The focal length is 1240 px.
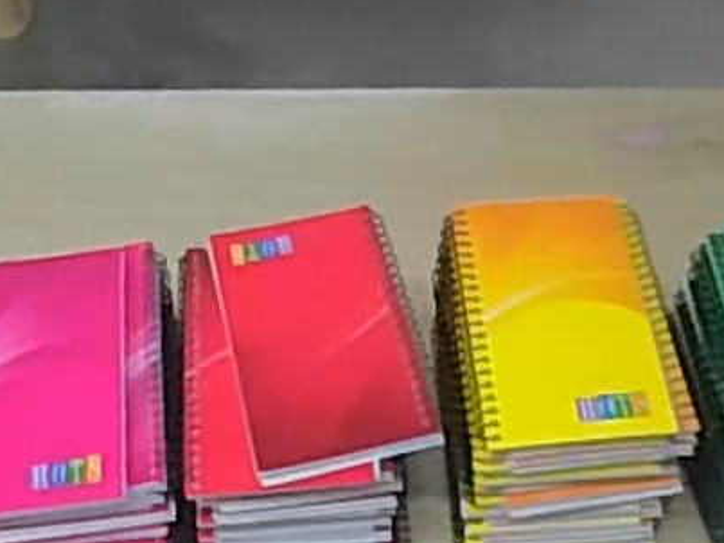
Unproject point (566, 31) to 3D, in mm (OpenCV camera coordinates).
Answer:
(394, -464, 2370)

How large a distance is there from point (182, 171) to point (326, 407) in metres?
0.331

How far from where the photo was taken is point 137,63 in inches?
94.79

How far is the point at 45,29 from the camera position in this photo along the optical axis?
7.892 feet

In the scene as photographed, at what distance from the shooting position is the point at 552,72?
2302 millimetres

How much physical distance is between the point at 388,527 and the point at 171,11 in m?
1.977

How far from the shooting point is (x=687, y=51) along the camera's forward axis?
2287 millimetres

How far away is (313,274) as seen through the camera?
22.94 inches

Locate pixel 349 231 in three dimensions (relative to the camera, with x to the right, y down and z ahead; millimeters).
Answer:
(-6, -20, 599)

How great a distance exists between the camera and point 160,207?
81.8 cm

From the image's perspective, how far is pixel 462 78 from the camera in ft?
7.665

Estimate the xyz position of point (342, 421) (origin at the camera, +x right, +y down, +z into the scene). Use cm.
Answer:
(-0.9, 6.4, 53.4)

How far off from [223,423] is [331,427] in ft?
0.153

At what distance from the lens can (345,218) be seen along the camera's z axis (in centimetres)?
60.7

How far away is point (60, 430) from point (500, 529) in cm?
20.9

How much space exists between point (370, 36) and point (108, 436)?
6.379 feet

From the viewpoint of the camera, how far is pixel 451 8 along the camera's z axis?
95.60 inches

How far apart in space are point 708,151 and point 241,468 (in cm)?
41.4
